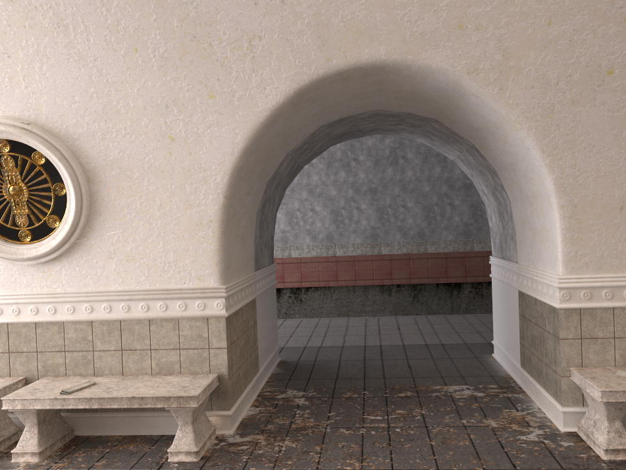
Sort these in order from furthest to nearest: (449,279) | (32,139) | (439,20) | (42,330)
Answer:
(449,279)
(42,330)
(32,139)
(439,20)

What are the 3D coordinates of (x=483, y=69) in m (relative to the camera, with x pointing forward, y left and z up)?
(4.14, -1.21, 1.18)

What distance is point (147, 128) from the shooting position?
455cm

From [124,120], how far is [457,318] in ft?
23.1

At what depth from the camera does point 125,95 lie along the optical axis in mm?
4420

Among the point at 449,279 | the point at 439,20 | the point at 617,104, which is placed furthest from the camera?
the point at 449,279

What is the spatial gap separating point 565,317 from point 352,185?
823cm

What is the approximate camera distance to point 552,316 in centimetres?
476

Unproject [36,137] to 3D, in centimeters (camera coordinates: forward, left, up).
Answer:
(455, 214, 76)

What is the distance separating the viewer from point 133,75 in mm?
4316

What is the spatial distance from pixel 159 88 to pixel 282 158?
1844 millimetres

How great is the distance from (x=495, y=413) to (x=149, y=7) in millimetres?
4265

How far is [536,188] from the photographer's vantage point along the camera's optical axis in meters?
4.82

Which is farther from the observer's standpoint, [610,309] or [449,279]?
[449,279]

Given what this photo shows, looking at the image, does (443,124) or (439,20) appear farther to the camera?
(443,124)

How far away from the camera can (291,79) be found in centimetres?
427

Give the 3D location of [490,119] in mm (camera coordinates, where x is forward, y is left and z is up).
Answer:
(4713, -1441, 936)

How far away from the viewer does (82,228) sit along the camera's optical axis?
4.85m

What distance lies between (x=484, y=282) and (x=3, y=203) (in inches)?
395

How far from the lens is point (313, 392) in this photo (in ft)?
19.5

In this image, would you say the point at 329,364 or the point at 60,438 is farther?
the point at 329,364

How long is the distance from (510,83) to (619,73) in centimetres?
75

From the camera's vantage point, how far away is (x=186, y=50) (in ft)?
13.7
